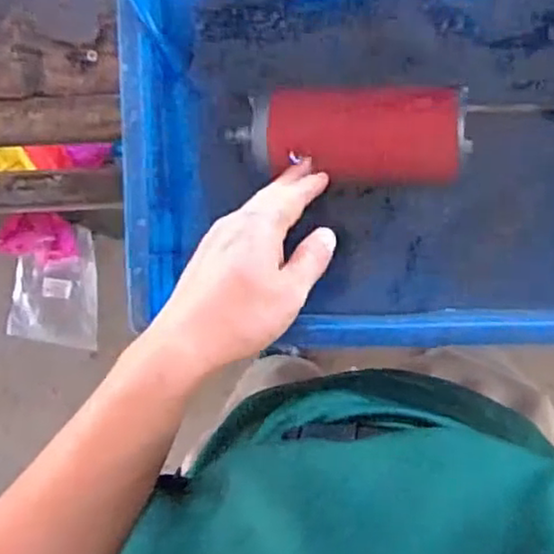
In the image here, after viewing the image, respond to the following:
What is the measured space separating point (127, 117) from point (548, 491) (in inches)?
14.66

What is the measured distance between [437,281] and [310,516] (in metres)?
0.265

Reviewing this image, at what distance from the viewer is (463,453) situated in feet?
1.343

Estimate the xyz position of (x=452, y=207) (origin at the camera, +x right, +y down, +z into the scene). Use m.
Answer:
(0.140, -0.055, 0.522)

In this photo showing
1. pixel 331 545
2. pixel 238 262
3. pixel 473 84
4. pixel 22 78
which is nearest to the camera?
pixel 331 545

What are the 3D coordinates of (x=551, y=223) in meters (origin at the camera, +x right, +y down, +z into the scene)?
(0.224, -0.043, 0.523)

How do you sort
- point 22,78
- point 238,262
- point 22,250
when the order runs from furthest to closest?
point 22,250
point 22,78
point 238,262

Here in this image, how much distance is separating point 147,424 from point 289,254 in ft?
0.457

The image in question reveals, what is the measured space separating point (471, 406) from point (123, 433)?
270 mm

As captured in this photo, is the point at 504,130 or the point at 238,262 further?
the point at 504,130

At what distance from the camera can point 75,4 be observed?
645 mm

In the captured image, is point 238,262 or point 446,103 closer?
point 238,262

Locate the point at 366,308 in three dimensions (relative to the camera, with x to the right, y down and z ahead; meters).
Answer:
(0.073, 0.025, 0.536)

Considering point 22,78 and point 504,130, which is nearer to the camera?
point 504,130

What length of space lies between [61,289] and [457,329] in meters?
1.176

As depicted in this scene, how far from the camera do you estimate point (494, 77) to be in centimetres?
49.7

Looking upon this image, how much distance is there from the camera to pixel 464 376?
617mm

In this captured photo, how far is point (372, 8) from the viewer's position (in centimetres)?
51.2

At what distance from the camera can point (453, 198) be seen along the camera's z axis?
520 mm

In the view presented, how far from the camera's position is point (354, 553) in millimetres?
293

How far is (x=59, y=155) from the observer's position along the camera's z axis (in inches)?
51.45

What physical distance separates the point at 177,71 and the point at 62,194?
204 millimetres

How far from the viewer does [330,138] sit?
52.8 cm
